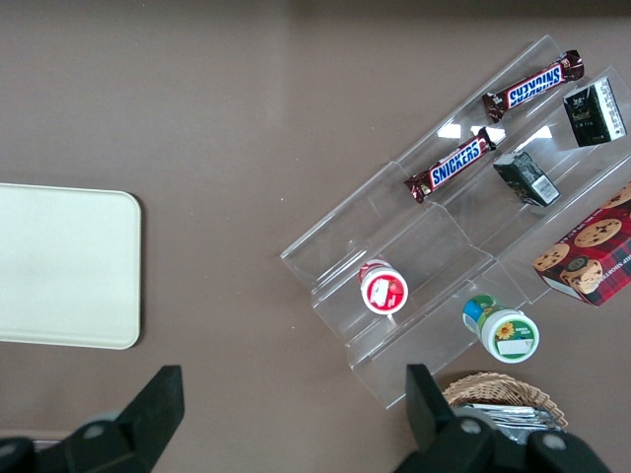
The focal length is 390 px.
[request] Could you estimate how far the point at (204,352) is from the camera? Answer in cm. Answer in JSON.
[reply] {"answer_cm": 64}
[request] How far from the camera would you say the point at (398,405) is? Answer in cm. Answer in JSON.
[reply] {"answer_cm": 63}
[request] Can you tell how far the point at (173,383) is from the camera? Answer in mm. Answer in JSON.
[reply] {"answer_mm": 131}
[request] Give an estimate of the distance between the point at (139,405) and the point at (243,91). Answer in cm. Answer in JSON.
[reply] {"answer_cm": 55}
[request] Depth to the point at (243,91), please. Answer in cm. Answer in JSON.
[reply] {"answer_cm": 59}
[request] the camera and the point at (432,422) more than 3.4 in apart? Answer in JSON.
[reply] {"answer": true}
